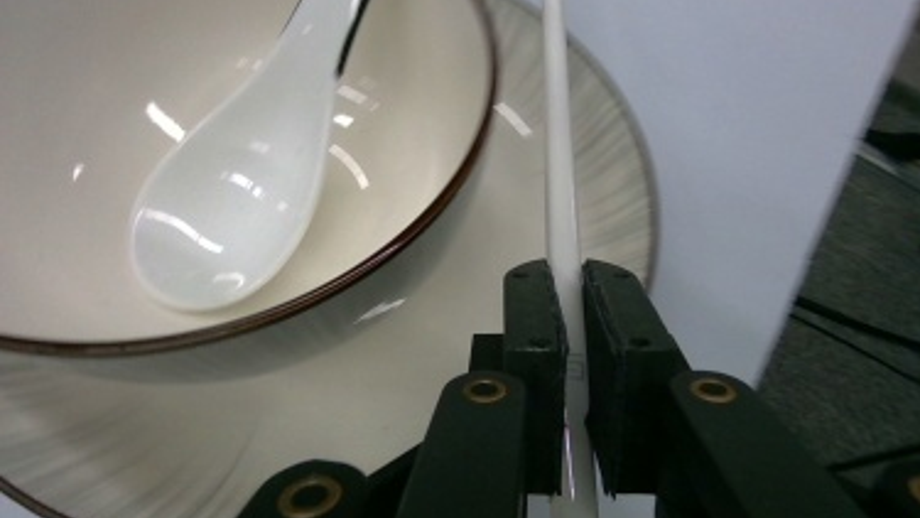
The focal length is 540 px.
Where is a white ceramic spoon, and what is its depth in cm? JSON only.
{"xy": [231, 185], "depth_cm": 13.4}
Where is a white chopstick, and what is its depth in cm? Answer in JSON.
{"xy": [558, 163], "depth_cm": 13.2}
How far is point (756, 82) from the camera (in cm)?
21.2
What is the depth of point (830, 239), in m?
1.08
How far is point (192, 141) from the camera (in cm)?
13.2
